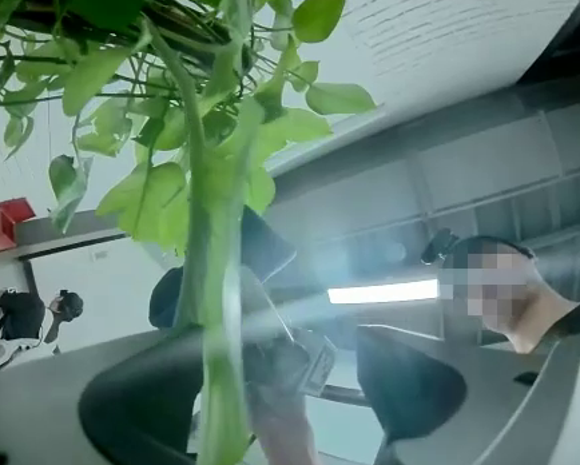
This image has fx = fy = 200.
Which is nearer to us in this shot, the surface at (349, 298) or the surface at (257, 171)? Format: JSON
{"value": "surface at (257, 171)"}
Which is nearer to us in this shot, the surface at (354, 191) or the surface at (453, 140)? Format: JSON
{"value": "surface at (453, 140)"}
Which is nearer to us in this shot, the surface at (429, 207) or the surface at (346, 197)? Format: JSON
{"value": "surface at (429, 207)"}
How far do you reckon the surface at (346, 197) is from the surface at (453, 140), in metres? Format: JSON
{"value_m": 1.23}
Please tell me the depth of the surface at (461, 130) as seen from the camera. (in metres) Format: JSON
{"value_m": 1.63}
